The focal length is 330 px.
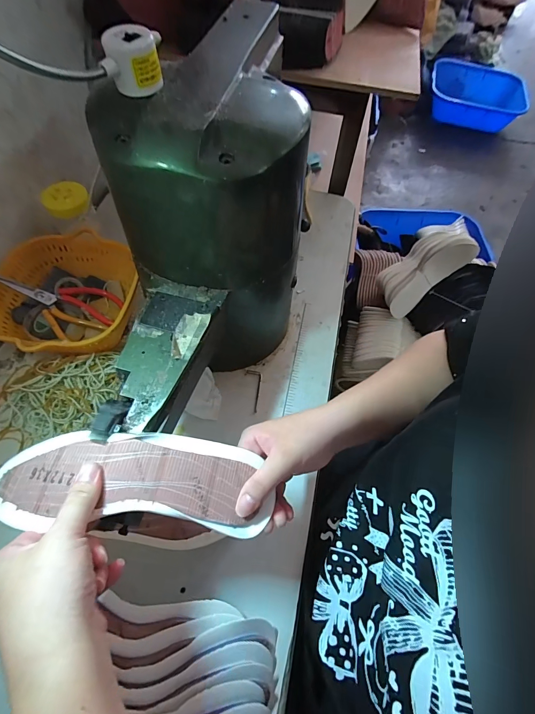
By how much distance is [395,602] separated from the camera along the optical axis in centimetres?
22.8

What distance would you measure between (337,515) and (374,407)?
14.3cm

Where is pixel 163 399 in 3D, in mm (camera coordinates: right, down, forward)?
(-97, 41, 307)

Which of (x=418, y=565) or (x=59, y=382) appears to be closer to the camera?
(x=418, y=565)

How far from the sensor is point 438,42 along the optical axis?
2018mm

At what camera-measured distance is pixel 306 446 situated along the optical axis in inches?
11.67

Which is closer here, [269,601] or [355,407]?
[355,407]

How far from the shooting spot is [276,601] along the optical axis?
39.0 cm

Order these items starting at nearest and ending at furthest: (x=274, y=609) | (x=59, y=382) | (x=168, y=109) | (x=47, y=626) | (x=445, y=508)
(x=47, y=626) < (x=445, y=508) < (x=168, y=109) < (x=274, y=609) < (x=59, y=382)

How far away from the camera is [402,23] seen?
0.679 metres

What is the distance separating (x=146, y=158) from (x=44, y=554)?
28.7 cm

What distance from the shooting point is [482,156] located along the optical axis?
193.7 cm

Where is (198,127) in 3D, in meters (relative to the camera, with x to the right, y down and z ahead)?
(-0.054, -0.179, 0.265)

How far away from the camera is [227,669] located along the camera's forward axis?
31.7cm

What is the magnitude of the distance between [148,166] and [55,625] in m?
0.311

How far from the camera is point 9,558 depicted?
0.209m

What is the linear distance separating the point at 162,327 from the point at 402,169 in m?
2.056

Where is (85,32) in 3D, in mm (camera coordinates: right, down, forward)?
(-312, -556, 589)

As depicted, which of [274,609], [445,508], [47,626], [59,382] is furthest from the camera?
[59,382]

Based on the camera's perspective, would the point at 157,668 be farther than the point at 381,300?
No

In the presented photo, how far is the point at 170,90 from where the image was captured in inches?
11.34

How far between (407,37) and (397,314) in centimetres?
58.4

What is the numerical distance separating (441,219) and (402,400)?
1.525 meters
